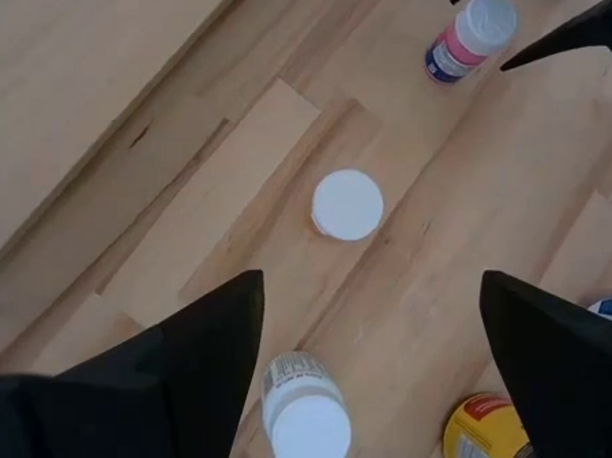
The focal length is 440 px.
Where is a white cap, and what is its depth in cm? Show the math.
Location: (349, 199)
Endpoints: (312, 205), (383, 205)
Size in the image = 383 − 312 = 71 px
Actual size ≈ 4.5 cm
Depth = focal length × actual size / size in the image = 440 × 4.5 / 71 = 27.9 cm
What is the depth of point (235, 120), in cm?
33.3
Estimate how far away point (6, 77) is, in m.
0.26
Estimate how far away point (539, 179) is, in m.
0.38
